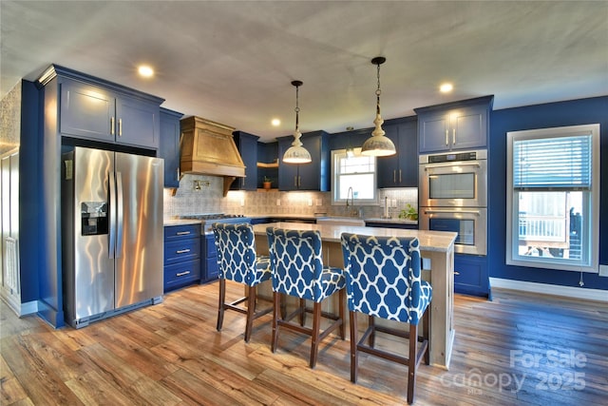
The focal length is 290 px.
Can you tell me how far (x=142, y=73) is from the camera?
2.81 metres

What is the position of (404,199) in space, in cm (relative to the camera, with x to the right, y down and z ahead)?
(170, -6, 488)

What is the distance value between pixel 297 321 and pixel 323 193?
3247 mm

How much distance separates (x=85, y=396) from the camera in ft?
6.01

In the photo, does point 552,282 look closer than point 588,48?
No

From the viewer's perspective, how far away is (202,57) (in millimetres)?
2500

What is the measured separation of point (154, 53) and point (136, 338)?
8.18ft

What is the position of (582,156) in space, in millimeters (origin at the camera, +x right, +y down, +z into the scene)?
(3525, -589, 3637)

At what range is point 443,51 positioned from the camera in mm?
2412

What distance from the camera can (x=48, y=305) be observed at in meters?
2.97

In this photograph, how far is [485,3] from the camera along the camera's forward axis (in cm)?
182

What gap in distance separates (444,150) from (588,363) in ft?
8.42

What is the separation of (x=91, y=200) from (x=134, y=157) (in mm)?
614

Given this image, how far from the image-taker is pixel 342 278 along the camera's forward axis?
2332mm

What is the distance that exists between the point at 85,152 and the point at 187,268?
196 centimetres

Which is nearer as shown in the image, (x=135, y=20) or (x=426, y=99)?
(x=135, y=20)

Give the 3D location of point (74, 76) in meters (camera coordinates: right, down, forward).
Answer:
(-2.21, -1.22, 2.77)

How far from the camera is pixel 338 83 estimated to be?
306 centimetres

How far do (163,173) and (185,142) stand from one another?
3.01 ft

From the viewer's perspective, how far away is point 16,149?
3045mm

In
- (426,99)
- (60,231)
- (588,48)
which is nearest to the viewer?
(588,48)

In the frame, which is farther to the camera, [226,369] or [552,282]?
[552,282]

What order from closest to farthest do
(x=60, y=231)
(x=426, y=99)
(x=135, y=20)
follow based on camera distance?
1. (x=135, y=20)
2. (x=60, y=231)
3. (x=426, y=99)
